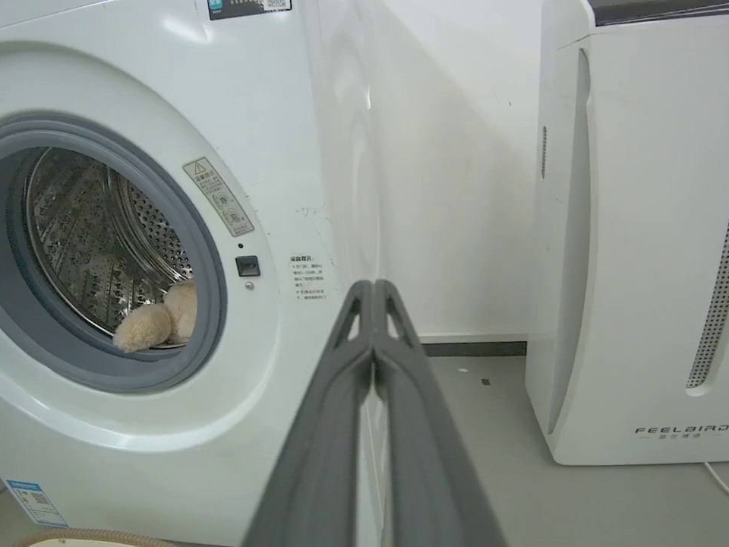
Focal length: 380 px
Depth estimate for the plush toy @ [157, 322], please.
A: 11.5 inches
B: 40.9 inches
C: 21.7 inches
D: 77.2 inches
C: 21.7 inches
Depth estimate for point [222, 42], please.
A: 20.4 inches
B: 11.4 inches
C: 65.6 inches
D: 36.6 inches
B: 11.4 inches
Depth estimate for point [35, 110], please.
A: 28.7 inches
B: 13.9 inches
B: 13.9 inches
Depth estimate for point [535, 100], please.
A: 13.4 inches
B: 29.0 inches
B: 29.0 inches
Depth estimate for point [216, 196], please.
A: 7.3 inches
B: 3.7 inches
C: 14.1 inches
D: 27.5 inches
C: 14.1 inches
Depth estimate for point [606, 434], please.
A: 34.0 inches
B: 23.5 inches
B: 23.5 inches
